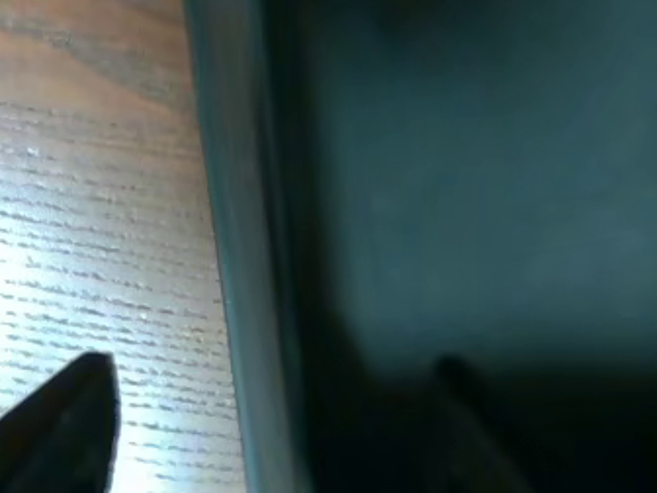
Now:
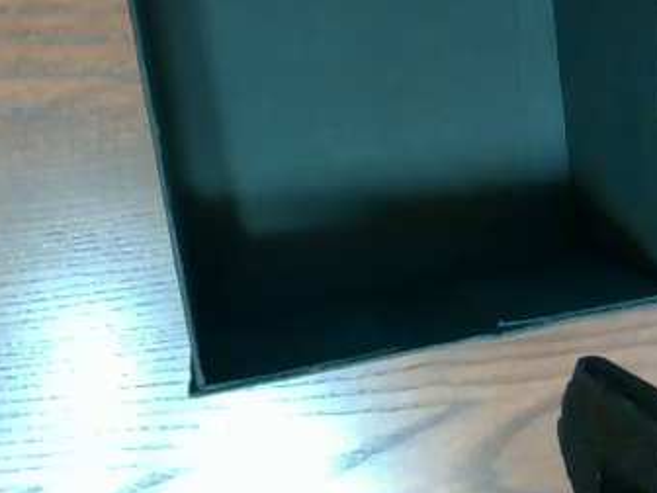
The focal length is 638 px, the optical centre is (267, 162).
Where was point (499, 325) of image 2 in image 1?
out of view
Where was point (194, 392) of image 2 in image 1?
out of view
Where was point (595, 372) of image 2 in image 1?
on the gripper
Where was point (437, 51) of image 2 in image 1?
[627, 210]
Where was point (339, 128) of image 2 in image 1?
[431, 280]
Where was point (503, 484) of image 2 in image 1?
out of view
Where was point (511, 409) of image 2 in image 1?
out of view
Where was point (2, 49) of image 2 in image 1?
out of view
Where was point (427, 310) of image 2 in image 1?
out of view
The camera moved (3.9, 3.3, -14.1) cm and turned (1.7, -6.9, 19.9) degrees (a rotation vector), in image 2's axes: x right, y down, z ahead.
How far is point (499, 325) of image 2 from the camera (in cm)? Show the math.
Same point in image 1: out of view, so can't triangulate
Estimated depth ≈ 24.2 cm
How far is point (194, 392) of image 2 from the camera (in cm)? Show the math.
Same point in image 1: out of view, so can't triangulate
Estimated depth ≈ 23.2 cm
